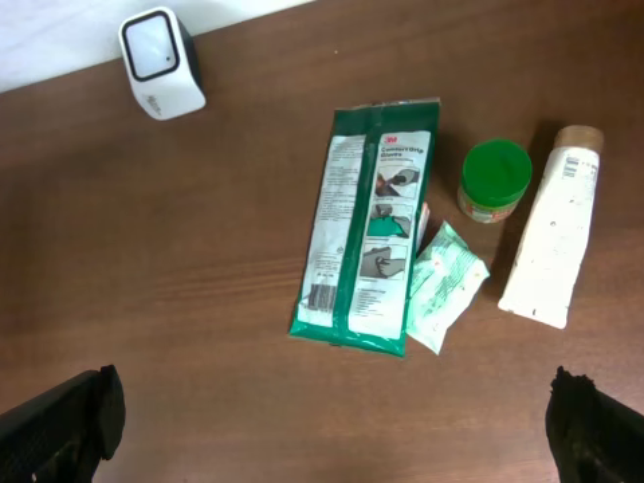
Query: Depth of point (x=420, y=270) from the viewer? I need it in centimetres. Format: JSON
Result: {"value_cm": 48.3}
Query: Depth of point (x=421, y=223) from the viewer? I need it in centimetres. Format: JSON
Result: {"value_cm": 50.1}
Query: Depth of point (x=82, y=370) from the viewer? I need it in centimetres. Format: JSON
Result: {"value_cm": 57.6}
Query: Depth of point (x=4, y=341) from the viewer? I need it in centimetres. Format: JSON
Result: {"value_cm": 61.7}
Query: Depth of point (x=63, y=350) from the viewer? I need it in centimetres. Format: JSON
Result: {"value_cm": 59.1}
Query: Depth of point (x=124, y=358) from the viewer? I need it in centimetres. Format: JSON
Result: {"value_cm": 56.7}
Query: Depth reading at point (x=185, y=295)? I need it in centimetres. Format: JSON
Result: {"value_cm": 57.1}
